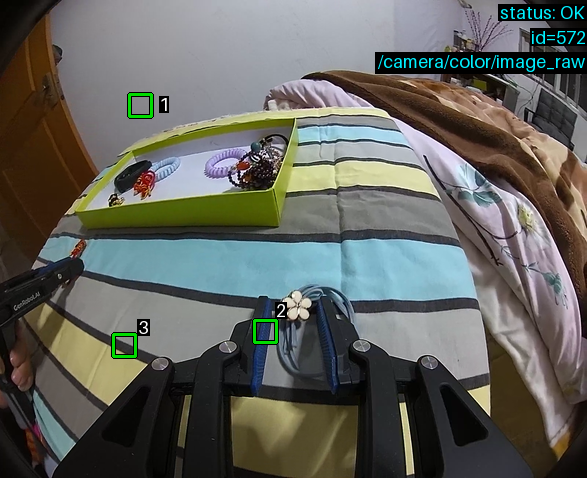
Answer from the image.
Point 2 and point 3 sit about 4 inches from each other.
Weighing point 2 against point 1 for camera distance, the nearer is point 2.
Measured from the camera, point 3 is 5 inches away.
